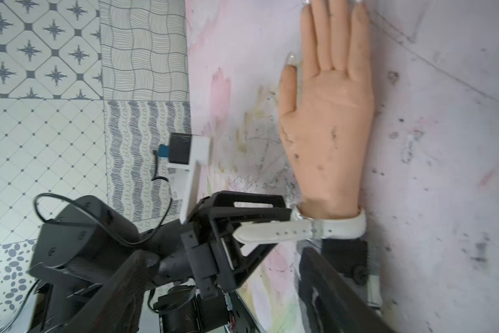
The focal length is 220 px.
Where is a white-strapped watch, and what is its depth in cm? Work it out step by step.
Position in the image: (303, 228)
Edge pixels: (236, 229), (366, 221)
Apparent size = √((366 - 236)² + (229 - 221)²) = 130 px
True size ≈ 10.0 cm
Depth = focal length · true size / apparent size = 220 · 10.0 / 130 = 16.9 cm
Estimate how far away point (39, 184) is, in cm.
57.8
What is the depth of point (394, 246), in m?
0.165
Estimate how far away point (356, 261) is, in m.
0.161
